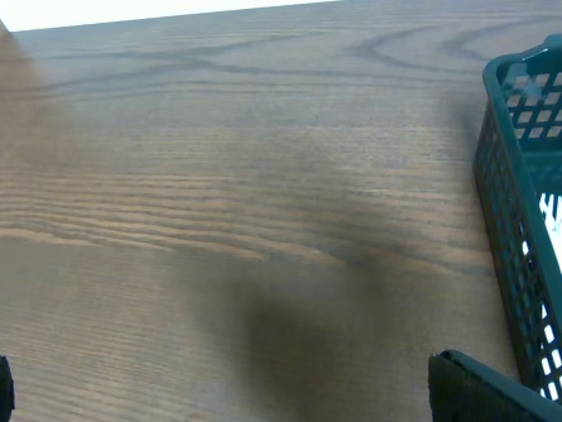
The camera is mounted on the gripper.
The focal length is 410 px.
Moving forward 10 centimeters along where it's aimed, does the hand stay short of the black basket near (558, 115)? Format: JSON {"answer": true}
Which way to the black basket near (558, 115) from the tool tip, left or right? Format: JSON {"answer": "right"}
